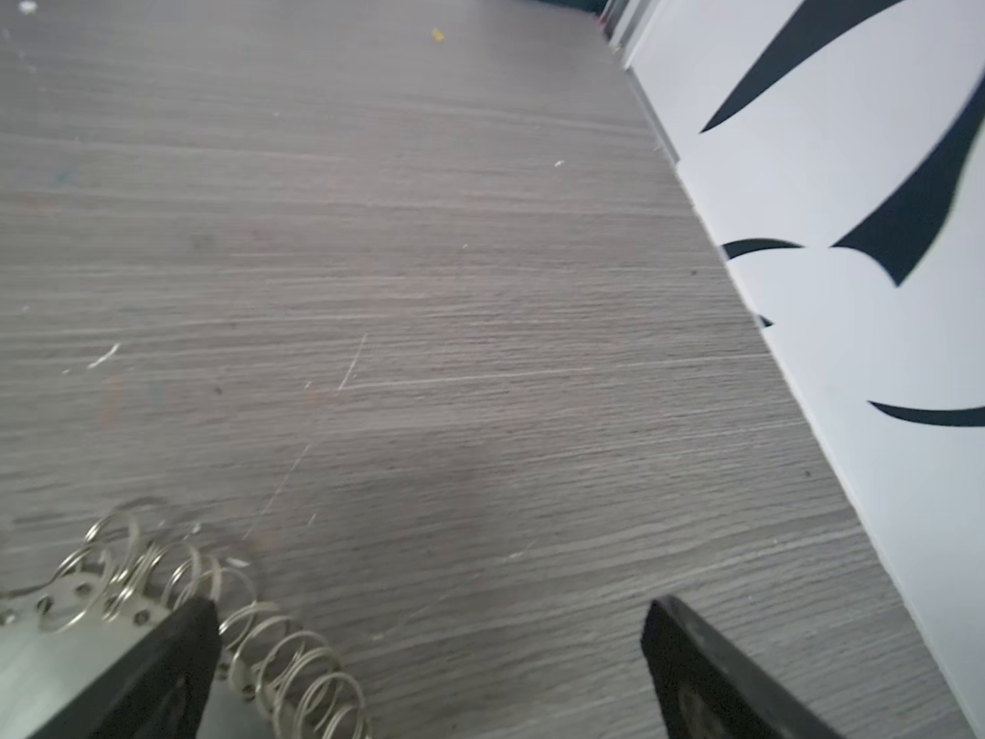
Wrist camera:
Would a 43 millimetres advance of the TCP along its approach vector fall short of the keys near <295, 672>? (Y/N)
N.

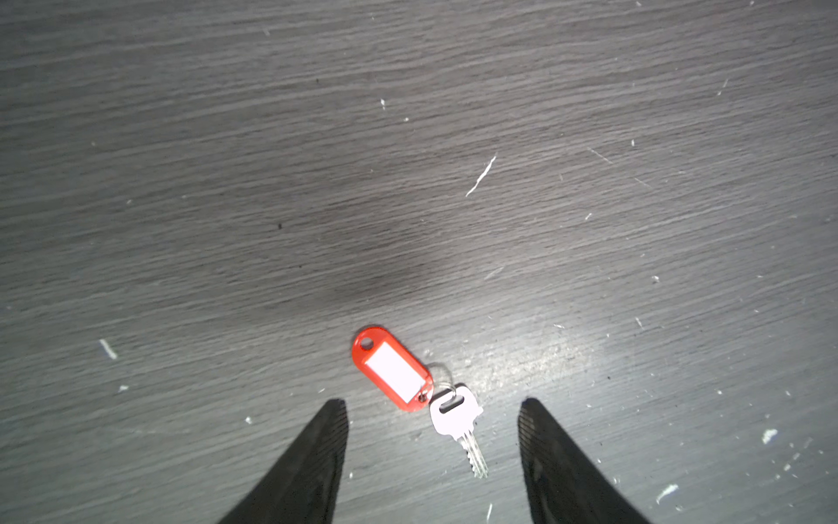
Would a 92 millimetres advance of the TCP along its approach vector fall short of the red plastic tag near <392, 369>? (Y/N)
N.

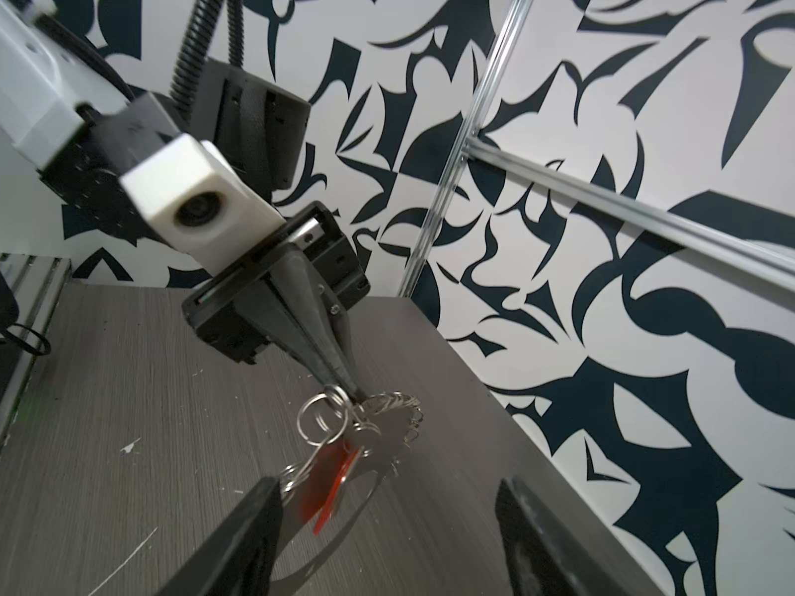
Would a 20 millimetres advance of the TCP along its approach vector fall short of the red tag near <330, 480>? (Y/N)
Y.

